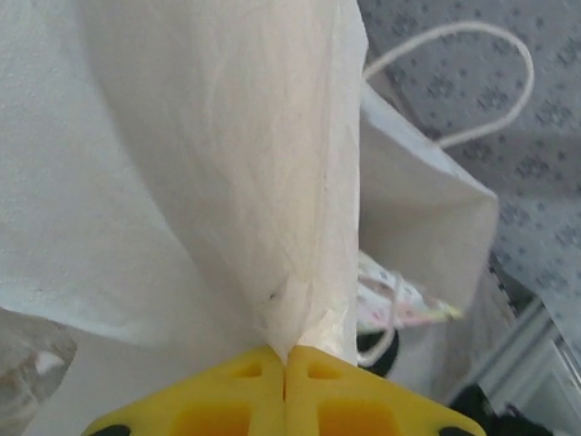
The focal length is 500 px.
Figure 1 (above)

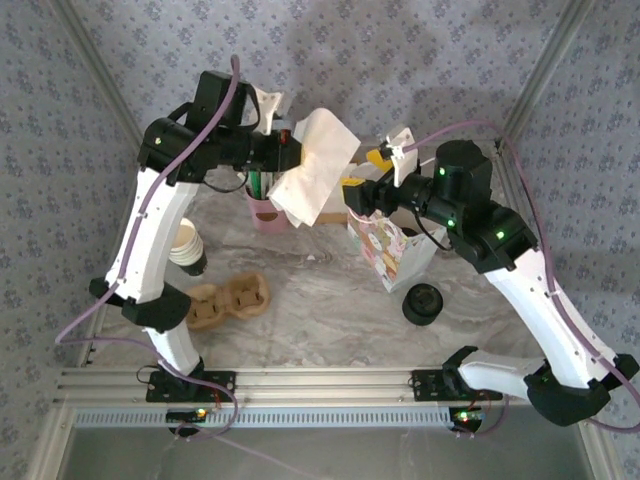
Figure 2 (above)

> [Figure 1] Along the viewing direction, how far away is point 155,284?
About 120 millimeters
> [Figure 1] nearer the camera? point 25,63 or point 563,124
Point 25,63
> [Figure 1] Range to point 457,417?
About 67 millimeters
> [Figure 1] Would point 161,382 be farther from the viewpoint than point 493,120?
No
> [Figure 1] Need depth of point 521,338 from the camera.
About 761 millimeters
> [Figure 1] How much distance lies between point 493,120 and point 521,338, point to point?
About 329 millimeters
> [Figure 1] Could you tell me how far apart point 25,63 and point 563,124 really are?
About 714 millimeters
